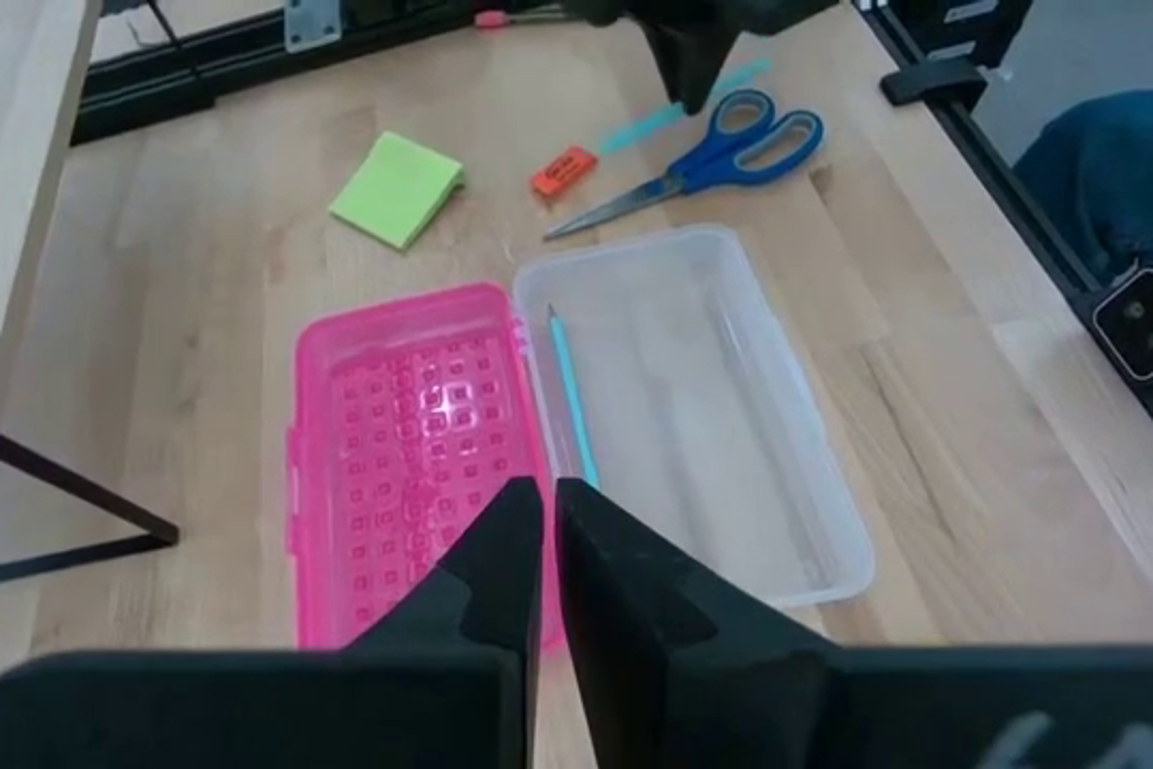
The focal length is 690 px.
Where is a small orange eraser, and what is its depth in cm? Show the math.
Location: (562, 171)
Endpoints: (538, 191), (588, 153)
Size in the image = sqrt((588 - 538)^2 + (191 - 153)^2) = 63 px
Real size: about 4.6 cm
Depth = focal length * real size / size in the image = 690 * 4.6 / 63 = 50.4 cm
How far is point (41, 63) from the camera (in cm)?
41.2
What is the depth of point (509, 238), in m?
0.469
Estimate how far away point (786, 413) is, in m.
0.361
